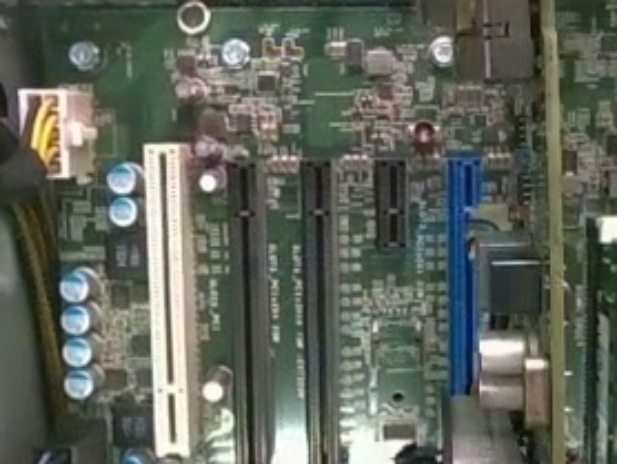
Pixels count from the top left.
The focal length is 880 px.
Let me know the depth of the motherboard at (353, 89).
The camera is 24.6 cm from the motherboard at (353, 89).
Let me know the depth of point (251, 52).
The camera is 24.8 cm from point (251, 52).
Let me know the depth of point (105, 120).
The camera is 25.4 cm from point (105, 120).
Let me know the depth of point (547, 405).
The camera is 12.1 cm from point (547, 405).
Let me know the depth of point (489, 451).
The camera is 12.6 cm from point (489, 451).
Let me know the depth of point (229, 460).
The camera is 25.9 cm from point (229, 460).
